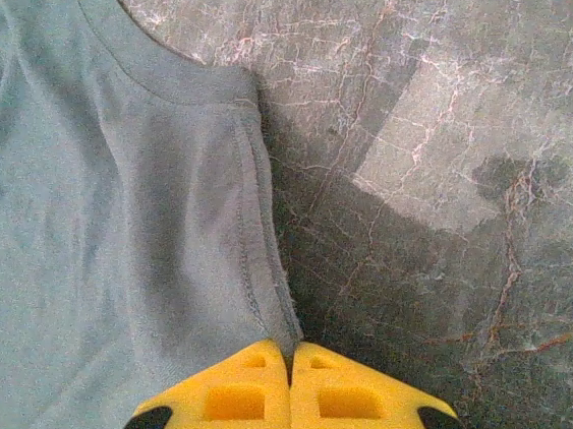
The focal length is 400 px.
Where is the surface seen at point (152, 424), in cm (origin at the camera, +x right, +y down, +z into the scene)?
(-2.1, 3.3, 6.2)

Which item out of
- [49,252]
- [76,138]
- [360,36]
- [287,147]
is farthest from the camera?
[49,252]

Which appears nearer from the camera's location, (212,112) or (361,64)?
(361,64)

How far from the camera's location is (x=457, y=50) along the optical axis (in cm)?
15.2

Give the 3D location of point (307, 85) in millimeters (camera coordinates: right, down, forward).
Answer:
(10, -60, 185)

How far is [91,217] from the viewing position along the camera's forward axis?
0.836ft

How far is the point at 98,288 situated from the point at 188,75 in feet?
0.48

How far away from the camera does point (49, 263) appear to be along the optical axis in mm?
282

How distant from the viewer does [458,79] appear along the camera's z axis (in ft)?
0.50

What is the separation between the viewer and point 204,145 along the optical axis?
19.9cm

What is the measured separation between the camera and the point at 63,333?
27.8 cm

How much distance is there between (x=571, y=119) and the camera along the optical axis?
0.446 feet

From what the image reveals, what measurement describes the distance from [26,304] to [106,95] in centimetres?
17.2

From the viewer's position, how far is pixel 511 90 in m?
0.14

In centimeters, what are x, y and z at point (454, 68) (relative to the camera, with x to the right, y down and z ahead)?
(6.6, -5.7, 15.3)

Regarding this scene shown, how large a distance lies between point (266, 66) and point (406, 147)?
0.266 feet

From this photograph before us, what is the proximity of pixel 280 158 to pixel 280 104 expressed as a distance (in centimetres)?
2.6

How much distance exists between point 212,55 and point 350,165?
0.323 feet

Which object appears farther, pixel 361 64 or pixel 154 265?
pixel 154 265

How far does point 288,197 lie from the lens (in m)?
0.19

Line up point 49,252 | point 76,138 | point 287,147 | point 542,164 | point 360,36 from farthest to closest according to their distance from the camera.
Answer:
point 49,252 → point 76,138 → point 287,147 → point 360,36 → point 542,164

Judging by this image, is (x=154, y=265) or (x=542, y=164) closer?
(x=542, y=164)

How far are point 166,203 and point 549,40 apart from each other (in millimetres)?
178
